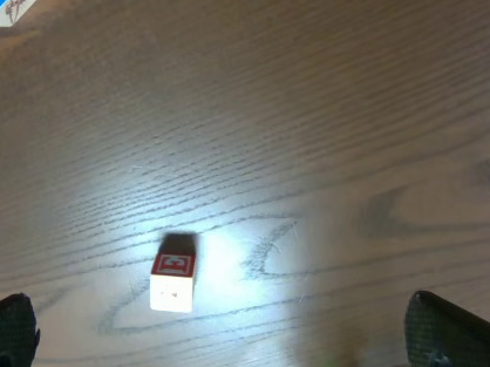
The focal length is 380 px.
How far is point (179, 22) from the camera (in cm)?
23.0
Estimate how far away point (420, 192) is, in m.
0.264
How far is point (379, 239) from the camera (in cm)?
27.9
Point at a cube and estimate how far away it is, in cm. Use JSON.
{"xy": [172, 273], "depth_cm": 26.6}
